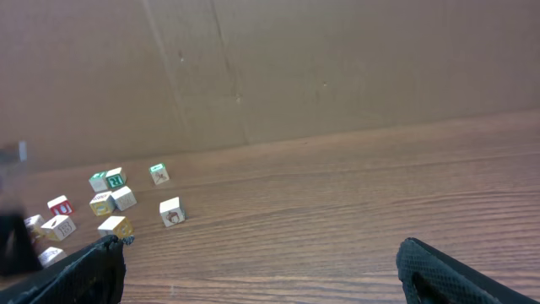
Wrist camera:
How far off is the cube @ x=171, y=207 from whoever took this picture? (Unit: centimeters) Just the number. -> 42.0
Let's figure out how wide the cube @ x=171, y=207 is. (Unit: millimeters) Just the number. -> 36
